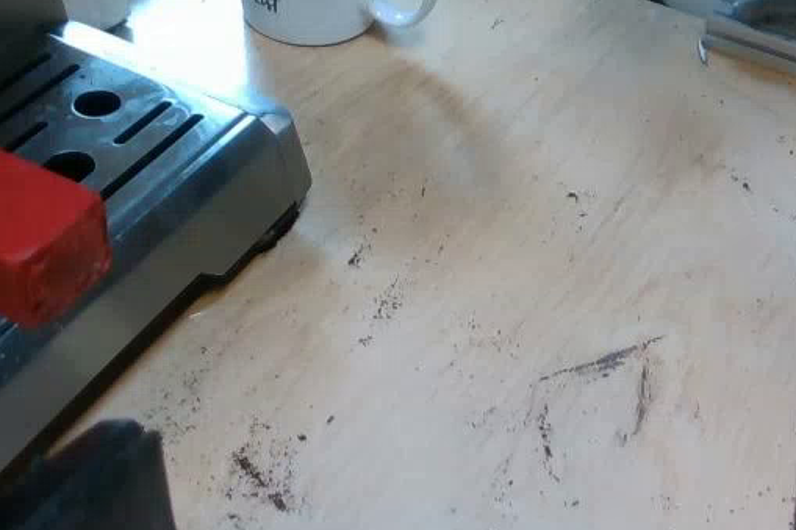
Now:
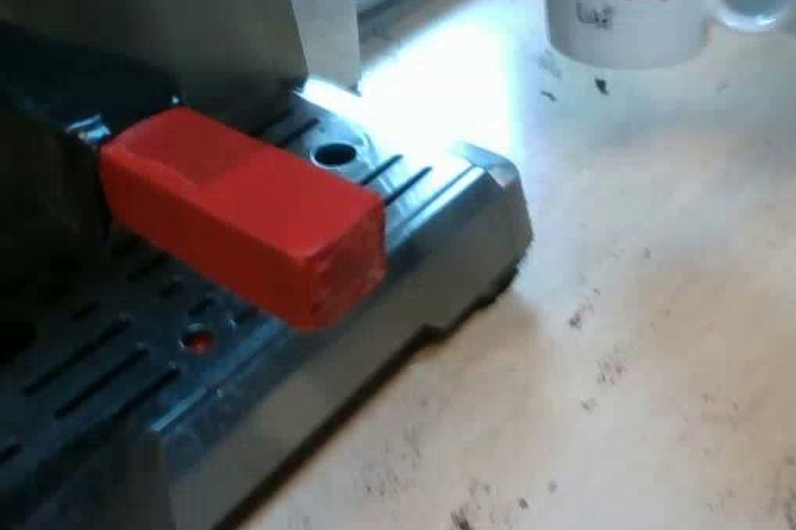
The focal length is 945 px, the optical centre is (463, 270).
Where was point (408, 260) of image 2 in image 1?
[182, 210]
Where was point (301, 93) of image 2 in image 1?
[59, 36]
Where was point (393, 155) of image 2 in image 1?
[160, 103]
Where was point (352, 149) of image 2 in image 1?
[115, 97]
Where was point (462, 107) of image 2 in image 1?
[240, 43]
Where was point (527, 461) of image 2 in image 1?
[307, 398]
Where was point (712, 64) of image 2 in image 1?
[487, 0]
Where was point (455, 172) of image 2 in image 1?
[226, 120]
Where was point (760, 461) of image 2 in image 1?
[518, 381]
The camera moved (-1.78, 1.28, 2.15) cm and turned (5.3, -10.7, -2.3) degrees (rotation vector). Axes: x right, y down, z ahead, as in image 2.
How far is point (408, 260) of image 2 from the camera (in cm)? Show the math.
Same point in image 1: (182, 210)
Lens distortion: small
Without the rotation = (182, 210) rotated by (-5.3, 10.7, 2.3) degrees = (367, 291)
Shift in x = 367 - 408 = -41 px
Pixels from centre = 367 - 463 = -96 px
Depth = (focal length * move right - pixels from centre * move ahead) / shift = (945 * (-1.78) - (-96) * 2.15) / (-41) = (-1682.1 - (-206.4)) / (-41) = -1475.7 / (-41) = 36.0 cm
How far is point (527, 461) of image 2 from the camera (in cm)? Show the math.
Same point in image 1: (307, 398)
Lens distortion: small
Without the rotation = (307, 398) rotated by (-5.3, 10.7, 2.3) degrees = (477, 483)
Shift in x = 477 - 527 = -50 px
Pixels from centre = 477 - 463 = 14 px
Depth = (focal length * move right - pixels from centre * move ahead) / shift = (945 * (-1.78) - 14 * 2.15) / (-50) = (-1682.1 - 30.1) / (-50) = -1712.2 / (-50) = 34.2 cm
